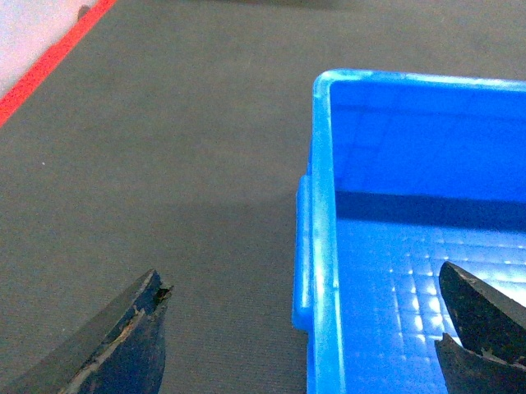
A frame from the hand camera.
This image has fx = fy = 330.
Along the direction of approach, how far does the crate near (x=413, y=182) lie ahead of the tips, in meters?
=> Approx. 0.283 m
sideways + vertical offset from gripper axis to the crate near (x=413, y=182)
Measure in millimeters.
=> 166 mm to the right, then 111 mm down
